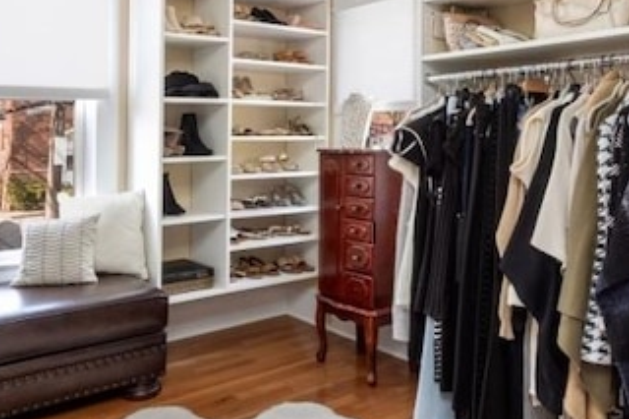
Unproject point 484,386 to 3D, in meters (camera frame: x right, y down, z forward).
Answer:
(0.60, 0.61, 2.35)

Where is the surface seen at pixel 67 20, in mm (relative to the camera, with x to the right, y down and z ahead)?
(-1283, -977, 3057)

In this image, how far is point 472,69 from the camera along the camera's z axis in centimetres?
275

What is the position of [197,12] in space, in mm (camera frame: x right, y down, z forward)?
(-691, -1158, 3509)

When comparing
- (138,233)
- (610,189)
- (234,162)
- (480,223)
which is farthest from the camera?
(234,162)

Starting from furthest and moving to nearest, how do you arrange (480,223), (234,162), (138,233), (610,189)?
1. (234,162)
2. (138,233)
3. (480,223)
4. (610,189)

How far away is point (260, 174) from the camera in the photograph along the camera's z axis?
352 cm

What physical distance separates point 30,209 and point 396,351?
2.06m

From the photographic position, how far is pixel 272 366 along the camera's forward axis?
10.8 ft

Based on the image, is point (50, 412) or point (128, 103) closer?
point (50, 412)

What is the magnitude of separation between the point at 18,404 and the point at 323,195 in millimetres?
1642

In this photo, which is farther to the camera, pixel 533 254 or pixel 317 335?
pixel 317 335

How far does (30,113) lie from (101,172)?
0.48m

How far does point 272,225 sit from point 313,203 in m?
0.29

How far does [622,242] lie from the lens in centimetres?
175

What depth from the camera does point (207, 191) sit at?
11.6ft

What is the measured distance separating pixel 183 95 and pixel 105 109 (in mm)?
454

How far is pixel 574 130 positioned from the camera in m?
2.02

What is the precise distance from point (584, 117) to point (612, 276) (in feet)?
1.71

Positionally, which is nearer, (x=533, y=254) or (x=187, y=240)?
(x=533, y=254)

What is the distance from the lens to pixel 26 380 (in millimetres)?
2506

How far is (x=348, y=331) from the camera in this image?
375 cm

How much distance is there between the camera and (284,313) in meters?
4.16
